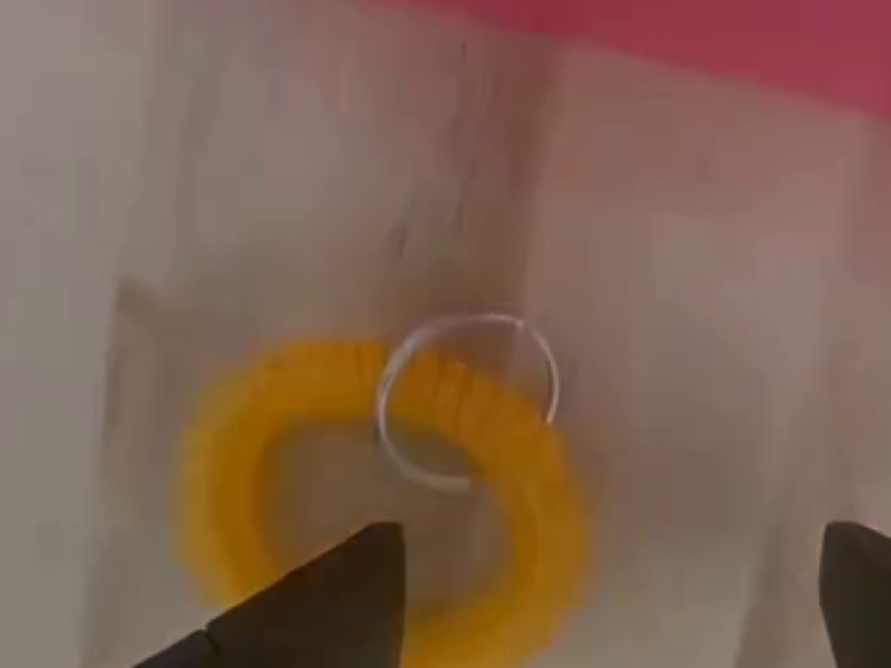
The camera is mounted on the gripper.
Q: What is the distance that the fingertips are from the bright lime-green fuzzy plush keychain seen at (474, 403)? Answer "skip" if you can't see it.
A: skip
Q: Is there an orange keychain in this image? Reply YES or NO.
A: YES.
